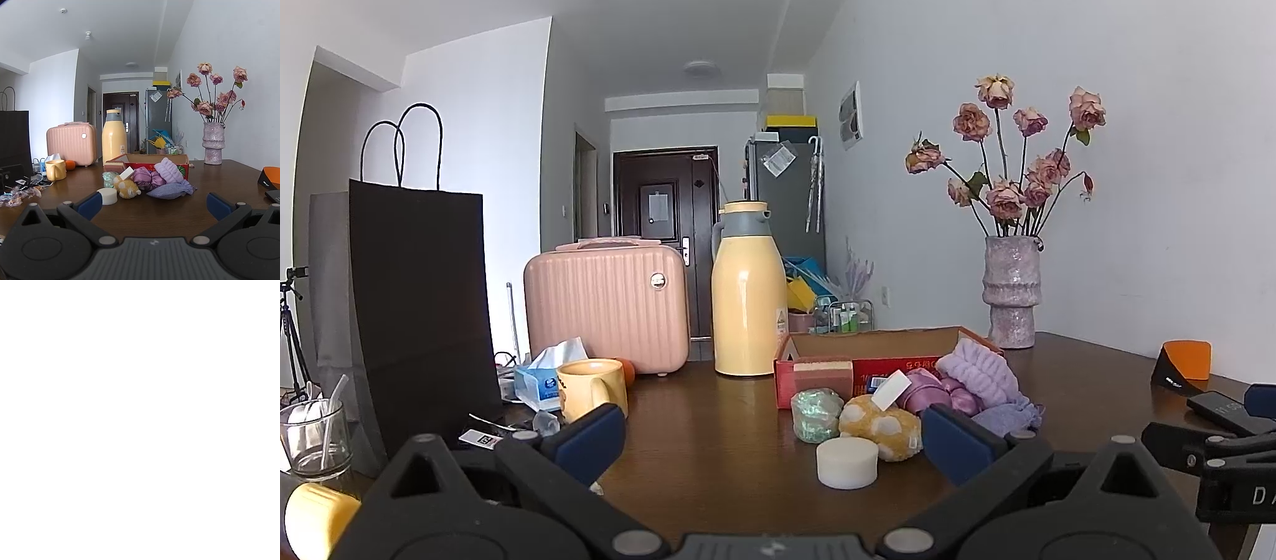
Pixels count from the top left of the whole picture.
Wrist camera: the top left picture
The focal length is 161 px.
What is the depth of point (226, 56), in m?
0.94
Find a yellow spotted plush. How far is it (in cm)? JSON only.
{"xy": [127, 186], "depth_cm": 44.7}
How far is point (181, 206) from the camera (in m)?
0.41
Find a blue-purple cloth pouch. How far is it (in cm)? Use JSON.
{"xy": [168, 192], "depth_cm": 42.7}
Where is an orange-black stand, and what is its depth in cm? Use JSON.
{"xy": [273, 175], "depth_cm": 51.3}
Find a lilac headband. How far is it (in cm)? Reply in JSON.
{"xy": [168, 173], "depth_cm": 48.7}
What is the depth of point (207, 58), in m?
1.28
